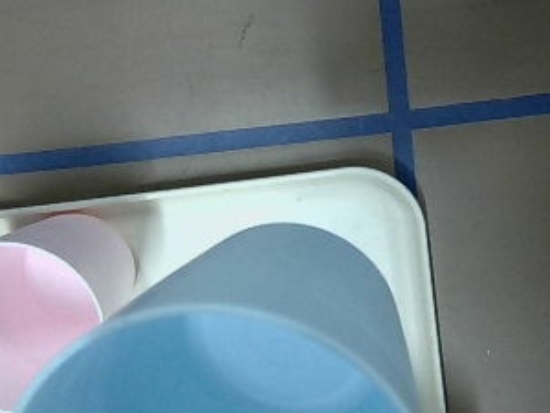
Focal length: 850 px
**Question:** how far past the surface at (237, 276) is the surface at (74, 133), depth-wise
Use metres. Return JSON.
**Answer:** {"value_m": 0.263}

**Question:** From where this photo was taken, how far away is the surface at (466, 178)? Use metres. Return JSON.
**Answer:** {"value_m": 0.411}

**Question:** Does the gap between the lens and the surface at (176, 65) exceed 0.2 meters? Return JSON.
**Answer:** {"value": true}

**Question:** I want to know how far the surface at (433, 37) is from the surface at (237, 276). Use metres. Return JSON.
**Answer:** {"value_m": 0.262}

**Question:** What distance separates the surface at (66, 167) from the camera? Use metres. Return JSON.
**Answer:** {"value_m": 0.433}

**Question:** depth from camera for the surface at (420, 100)
Use metres. Return JSON.
**Answer:** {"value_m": 0.404}

**Question:** distance from camera to the surface at (433, 37)? Use metres. Return JSON.
**Answer:** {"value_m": 0.395}

**Question:** Please determine how far apart the surface at (176, 65) and the surface at (74, 133) are. Use metres. Return JSON.
**Answer:** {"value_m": 0.061}

